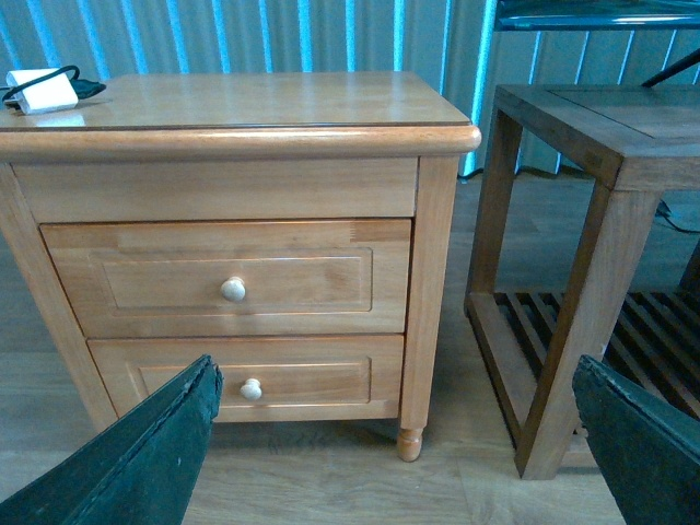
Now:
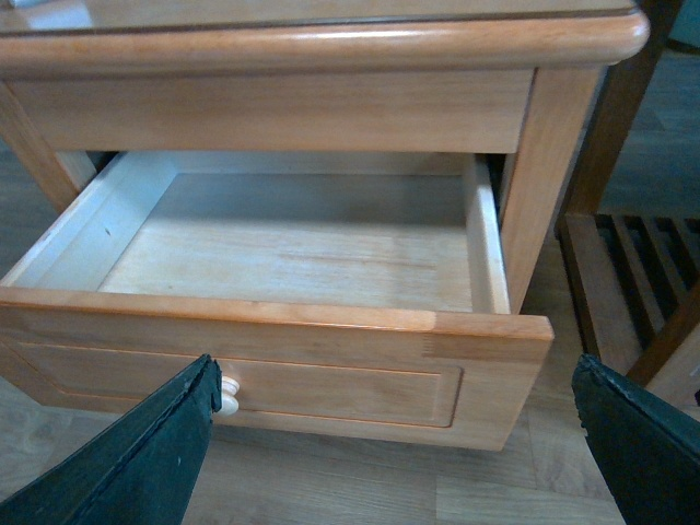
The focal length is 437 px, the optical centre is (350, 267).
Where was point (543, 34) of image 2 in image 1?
[419, 135]
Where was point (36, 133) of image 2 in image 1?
[27, 208]
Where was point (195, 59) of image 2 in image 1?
[179, 148]
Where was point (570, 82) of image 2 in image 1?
[442, 166]
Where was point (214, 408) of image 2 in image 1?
on the gripper
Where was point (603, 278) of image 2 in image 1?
[505, 341]
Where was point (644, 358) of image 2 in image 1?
[539, 388]
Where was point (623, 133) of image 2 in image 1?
[502, 225]
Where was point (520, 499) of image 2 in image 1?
out of view
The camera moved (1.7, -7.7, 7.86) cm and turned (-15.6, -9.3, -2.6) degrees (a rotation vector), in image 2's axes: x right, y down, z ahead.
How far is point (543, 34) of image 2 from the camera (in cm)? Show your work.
Same point in image 1: (419, 135)
Lens distortion: small
With the camera's turn undone = (419, 135) rotated by (15.6, 9.3, 2.6) degrees = (520, -15)
Disparity in y = -15 - 34 = -49 px
Pixels from centre = -15 - 267 = -282 px
Depth = (focal length * move down - pixels from centre * move ahead) / disparity = (437 * (-7.7) - (-282) * 7.86) / (-49) = (-3364.9 - (-2216.52)) / (-49) = -1148.38 / (-49) = 23.4 cm
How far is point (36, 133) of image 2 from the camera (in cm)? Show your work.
Same point in image 1: (27, 208)
Lens distortion: small
With the camera's turn undone = (27, 208) rotated by (15.6, 9.3, 2.6) degrees = (112, 78)
Disparity in x = 112 - 36 = 76 px
Pixels from centre = 112 - 350 = -238 px
Depth = (focal length * move right - pixels from centre * move ahead) / disparity = (437 * 1.7 - (-238) * 7.86) / 76 = (742.9 - (-1870.68)) / 76 = 2613.58 / 76 = 34.4 cm
